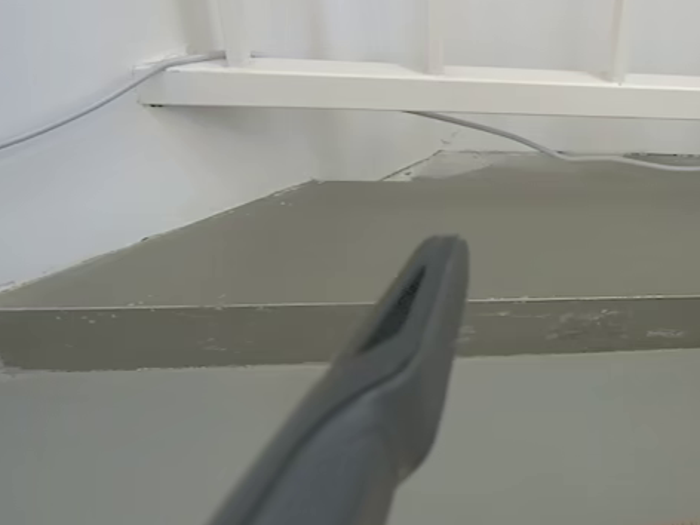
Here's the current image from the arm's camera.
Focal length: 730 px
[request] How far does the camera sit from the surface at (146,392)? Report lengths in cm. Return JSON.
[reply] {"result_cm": 78.2}
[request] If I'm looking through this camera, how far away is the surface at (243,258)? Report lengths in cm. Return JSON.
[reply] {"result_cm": 82.7}
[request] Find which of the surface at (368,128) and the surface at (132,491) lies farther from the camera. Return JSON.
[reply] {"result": "surface at (368,128)"}
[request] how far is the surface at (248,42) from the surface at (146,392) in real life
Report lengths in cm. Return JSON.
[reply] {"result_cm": 35.2}
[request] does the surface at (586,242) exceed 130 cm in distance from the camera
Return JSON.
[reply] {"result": false}
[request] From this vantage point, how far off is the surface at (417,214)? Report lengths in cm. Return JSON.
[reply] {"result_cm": 88.2}
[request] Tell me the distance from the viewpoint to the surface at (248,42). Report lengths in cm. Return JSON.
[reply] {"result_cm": 77.4}
